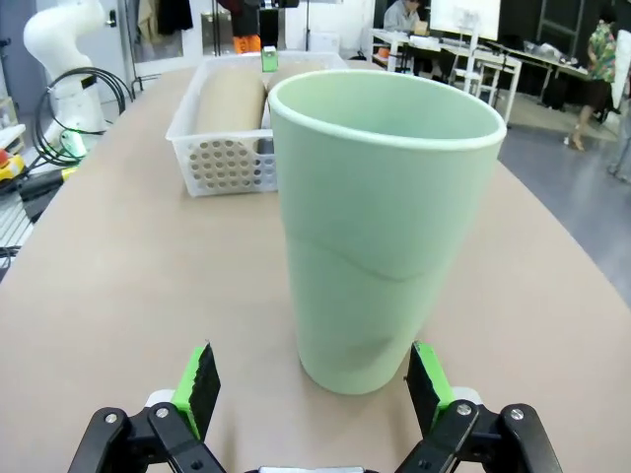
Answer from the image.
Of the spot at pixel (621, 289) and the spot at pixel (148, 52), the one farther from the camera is the spot at pixel (148, 52).
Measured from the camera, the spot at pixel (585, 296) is 26 cm away.
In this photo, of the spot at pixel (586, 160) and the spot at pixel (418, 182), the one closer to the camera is the spot at pixel (418, 182).
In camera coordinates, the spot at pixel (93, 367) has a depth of 20 cm.
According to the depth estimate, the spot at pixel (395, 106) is 15 cm from the camera.
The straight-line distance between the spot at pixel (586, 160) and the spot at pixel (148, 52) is 473 cm.
